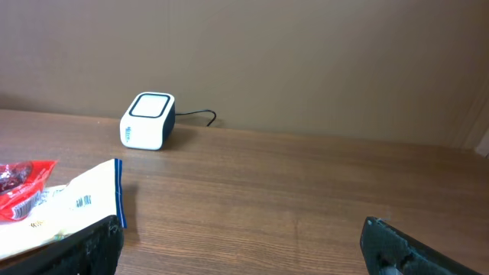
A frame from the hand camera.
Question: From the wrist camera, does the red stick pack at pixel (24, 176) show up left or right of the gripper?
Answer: Left.

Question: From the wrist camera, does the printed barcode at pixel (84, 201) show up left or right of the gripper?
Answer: Left.

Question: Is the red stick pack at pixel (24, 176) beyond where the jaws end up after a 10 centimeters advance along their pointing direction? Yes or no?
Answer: Yes.

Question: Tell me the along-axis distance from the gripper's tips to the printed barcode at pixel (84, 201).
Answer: 6.6 inches.

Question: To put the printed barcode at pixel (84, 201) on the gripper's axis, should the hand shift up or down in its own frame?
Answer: Down.

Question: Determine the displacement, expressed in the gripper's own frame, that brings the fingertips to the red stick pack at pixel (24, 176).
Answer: Left: 11.0 inches, then down: 4.1 inches, then forward: 7.5 inches.

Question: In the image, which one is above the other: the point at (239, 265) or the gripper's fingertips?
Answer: The gripper's fingertips.

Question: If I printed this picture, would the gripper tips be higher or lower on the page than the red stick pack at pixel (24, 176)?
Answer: Lower.

